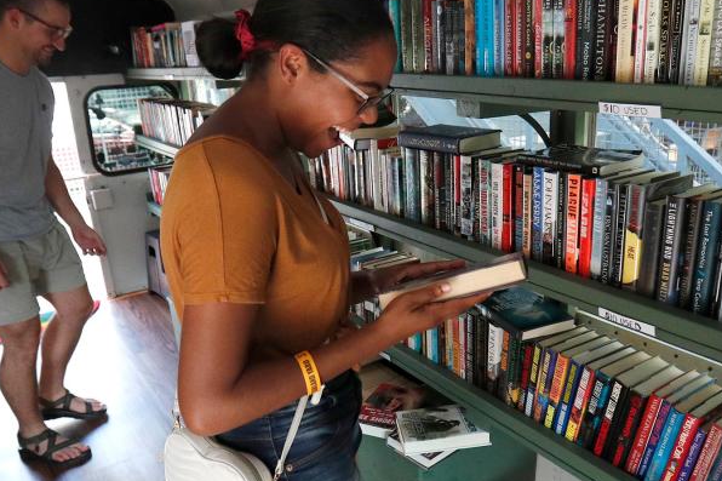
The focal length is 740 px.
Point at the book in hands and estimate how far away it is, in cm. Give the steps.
Location: (466, 279)
Endpoints: (379, 296), (523, 268)
Size in pixels = √((523 − 379)² + (296 − 268)²) = 147 px
Actual size ≈ 24.0 cm
Depth = focal length × actual size ÷ size in pixels = 740 × 24.0 ÷ 147 = 120.8 cm
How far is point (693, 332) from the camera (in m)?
1.227
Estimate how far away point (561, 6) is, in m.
1.374
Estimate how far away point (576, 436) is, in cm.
154.6
